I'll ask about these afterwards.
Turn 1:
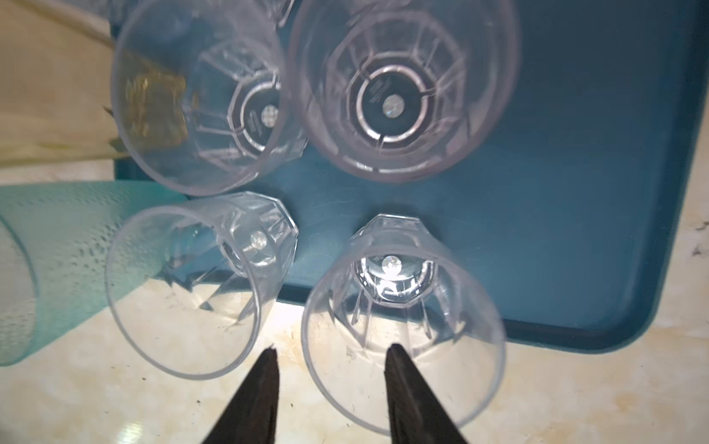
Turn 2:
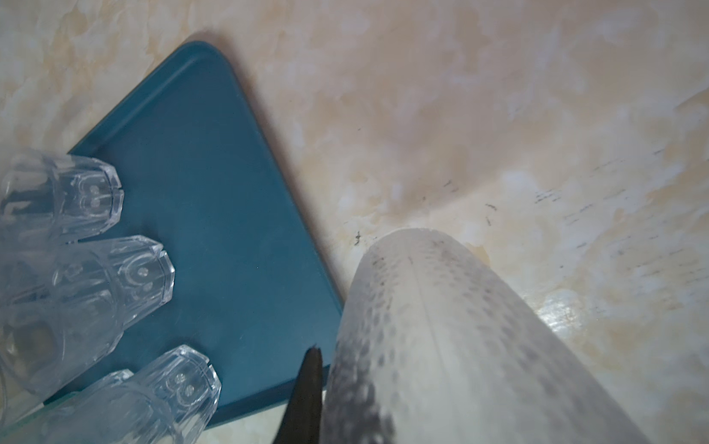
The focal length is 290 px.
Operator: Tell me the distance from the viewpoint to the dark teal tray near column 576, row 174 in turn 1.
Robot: around 19.3 cm
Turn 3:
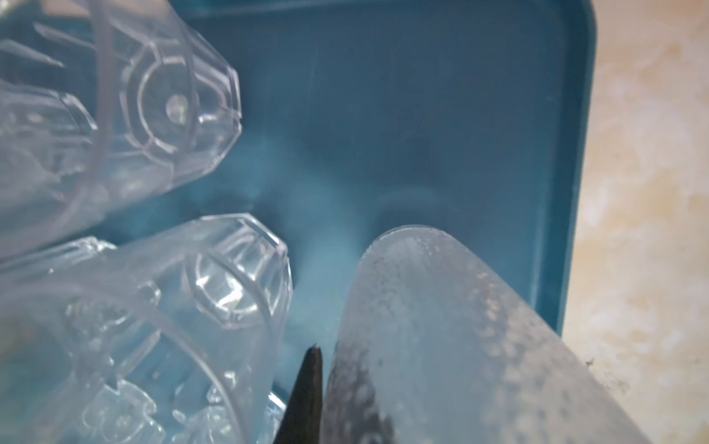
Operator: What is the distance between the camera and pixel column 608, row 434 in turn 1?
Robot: around 22.4 cm
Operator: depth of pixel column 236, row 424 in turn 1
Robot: around 6.6 cm
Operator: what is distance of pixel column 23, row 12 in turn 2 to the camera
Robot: around 26.8 cm
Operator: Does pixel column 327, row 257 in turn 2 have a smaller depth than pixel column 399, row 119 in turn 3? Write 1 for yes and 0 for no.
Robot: 0
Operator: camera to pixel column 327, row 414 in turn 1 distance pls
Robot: around 24.7 cm
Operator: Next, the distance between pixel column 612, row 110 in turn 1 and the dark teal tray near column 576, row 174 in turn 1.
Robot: around 4.0 cm
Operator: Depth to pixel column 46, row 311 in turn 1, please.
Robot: around 12.1 cm
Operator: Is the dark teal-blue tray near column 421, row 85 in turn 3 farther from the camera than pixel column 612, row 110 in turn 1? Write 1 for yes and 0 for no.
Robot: 0
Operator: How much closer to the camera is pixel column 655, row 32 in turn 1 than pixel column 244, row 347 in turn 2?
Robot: 7.5 cm
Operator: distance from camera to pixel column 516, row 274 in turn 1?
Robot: around 20.8 cm
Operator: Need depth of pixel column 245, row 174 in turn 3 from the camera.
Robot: around 14.7 cm
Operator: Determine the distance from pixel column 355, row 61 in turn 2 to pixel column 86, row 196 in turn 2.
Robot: around 25.3 cm
